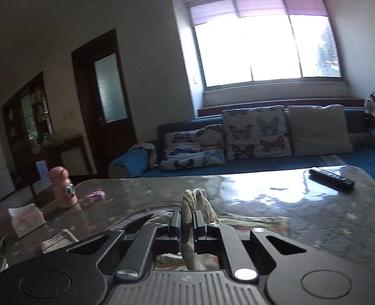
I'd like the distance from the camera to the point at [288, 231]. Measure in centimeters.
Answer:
34.2 centimeters
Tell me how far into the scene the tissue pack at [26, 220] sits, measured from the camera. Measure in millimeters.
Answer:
473 millimeters
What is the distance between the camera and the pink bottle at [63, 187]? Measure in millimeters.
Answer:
609 millimeters
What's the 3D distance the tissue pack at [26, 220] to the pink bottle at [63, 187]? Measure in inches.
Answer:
7.3 inches
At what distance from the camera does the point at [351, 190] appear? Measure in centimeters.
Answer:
40.0 centimeters
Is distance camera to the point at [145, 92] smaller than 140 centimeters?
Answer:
no
